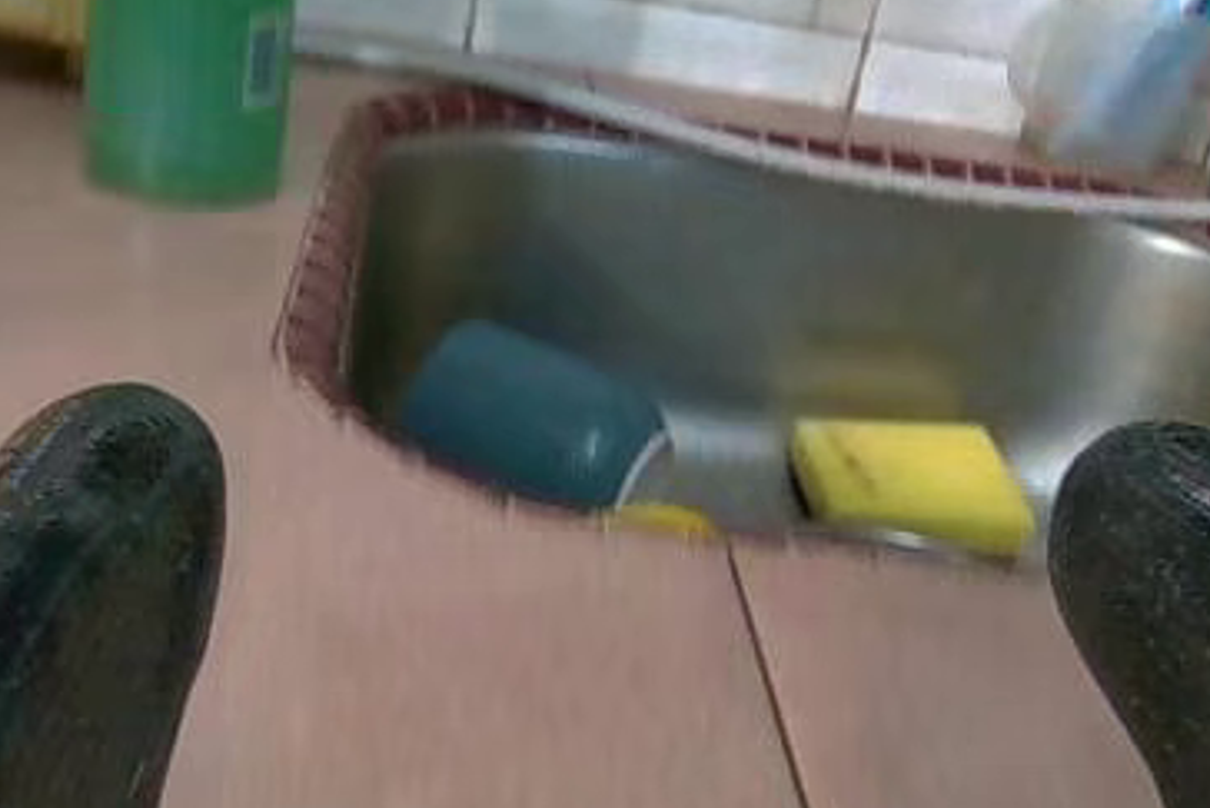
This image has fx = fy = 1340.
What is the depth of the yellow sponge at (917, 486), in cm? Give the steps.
Physical size ≈ 9.9 cm
Endpoints: (801, 483), (1017, 490)
Size in the image = √((1017 - 801)² + (490 - 483)²) = 216 px
Distance = focal length × physical size / size in the image = 1340 × 9.9 / 216 = 61.4 cm
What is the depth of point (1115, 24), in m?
0.601
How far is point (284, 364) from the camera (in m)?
0.316
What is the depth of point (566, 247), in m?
0.593
